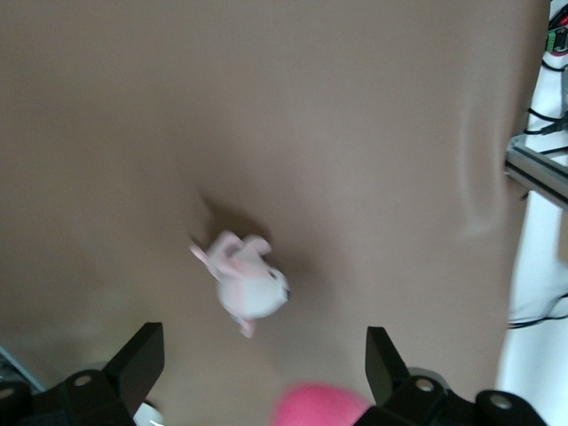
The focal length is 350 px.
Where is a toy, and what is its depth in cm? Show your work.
Location: (253, 288)
Edge pixels: (221, 232), (268, 314)
Apparent size = sqrt((268 - 221)^2 + (314 - 232)^2) = 95 px
Physical size: about 19.4 cm
Depth = focal length * physical size / apparent size = 350 * 19.4 / 95 = 71.5 cm
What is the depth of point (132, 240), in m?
0.660
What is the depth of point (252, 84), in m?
0.520
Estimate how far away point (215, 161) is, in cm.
58.2
